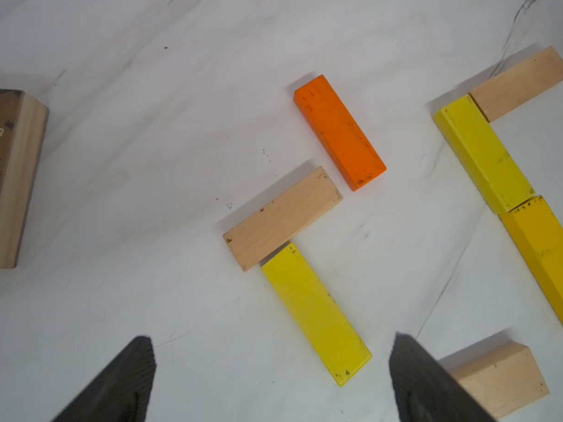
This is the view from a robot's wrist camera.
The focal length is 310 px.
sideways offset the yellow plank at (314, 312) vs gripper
2.7 centimeters right
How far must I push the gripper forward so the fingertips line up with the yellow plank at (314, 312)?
Roughly 8.9 centimeters
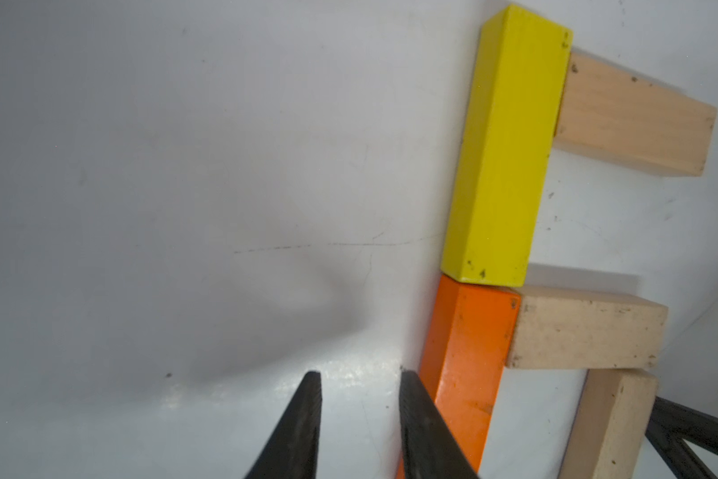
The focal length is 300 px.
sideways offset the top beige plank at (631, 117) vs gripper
10.7 centimeters right
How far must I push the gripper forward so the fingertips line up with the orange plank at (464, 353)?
Roughly 1.6 centimeters
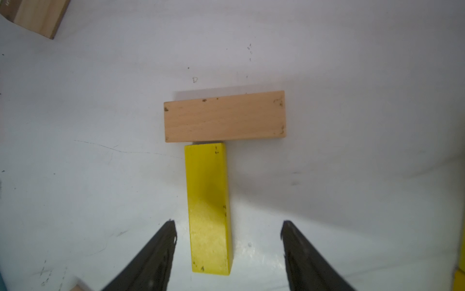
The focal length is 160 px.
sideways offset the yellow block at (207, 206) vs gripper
1.5 centimeters left
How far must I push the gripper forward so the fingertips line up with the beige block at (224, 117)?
Roughly 4.8 centimeters
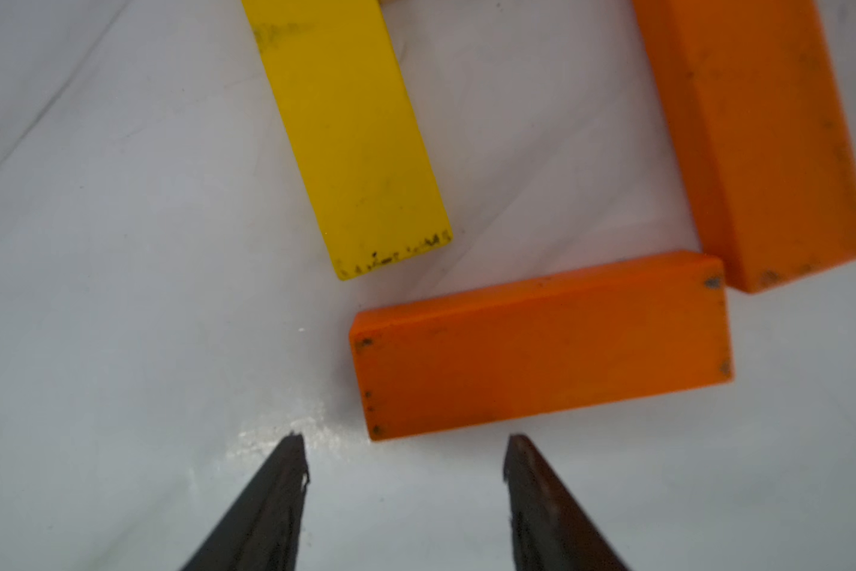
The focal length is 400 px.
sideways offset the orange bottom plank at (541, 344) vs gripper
3.4 centimeters right
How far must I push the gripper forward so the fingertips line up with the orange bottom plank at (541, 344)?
Roughly 1.5 centimeters
